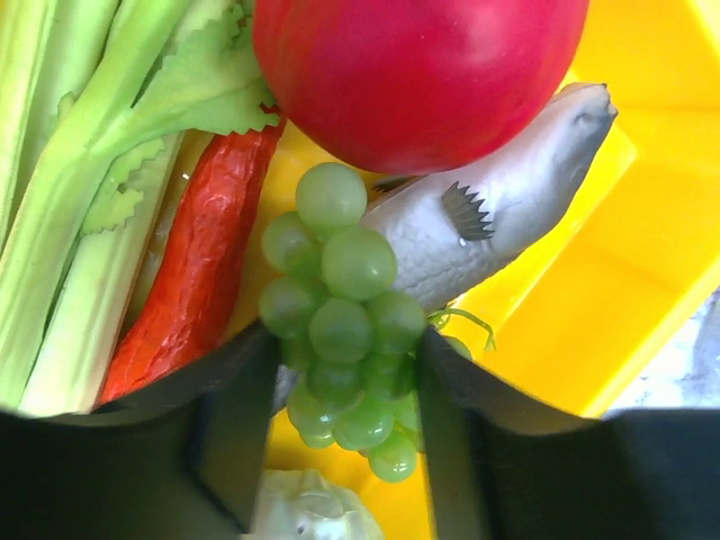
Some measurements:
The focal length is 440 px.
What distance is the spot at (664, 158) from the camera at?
18.3 centimetres
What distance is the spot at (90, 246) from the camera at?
12.6 centimetres
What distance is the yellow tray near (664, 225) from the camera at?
17.6 centimetres
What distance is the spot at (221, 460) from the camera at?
8.8 centimetres
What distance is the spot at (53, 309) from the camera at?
12.9 centimetres
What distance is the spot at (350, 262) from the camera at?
11.5 centimetres
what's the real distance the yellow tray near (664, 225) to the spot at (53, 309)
22.1 centimetres
